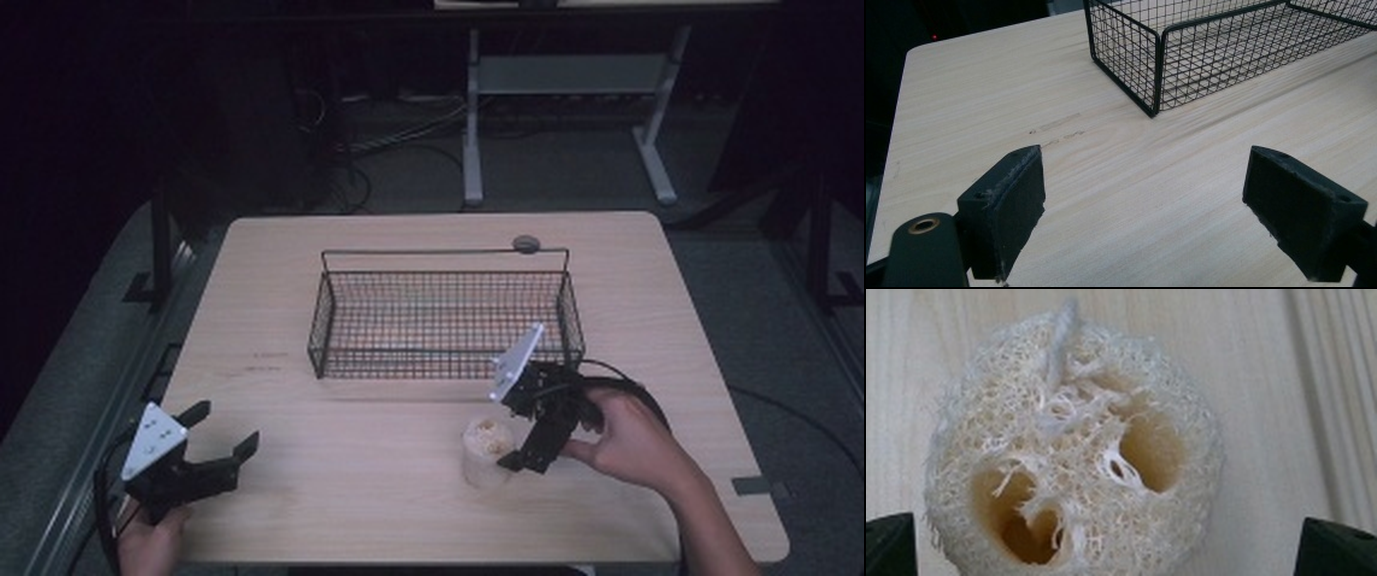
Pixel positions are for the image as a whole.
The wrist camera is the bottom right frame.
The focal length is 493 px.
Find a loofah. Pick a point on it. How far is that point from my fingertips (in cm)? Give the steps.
Where the fingertips would meet: at (1094, 532), depth ~ 11.2 cm
Loofah: at (1075, 464), depth ~ 9.9 cm
Ahead = object depth - fingertip depth = 9.9 - 11.2 = -1.3 cm
Right of the fingertips ~ -0.5 cm
Down from the fingertips ~ -1.4 cm
Total distance = sqrt(ahead**2 + right**2 + down**2) = sqrt((-1.3)**2 + (-0.5)**2 + (-1.4)**2) = 2.0 cm
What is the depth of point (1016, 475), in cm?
10.0
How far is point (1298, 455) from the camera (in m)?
0.176
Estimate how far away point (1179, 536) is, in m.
0.100
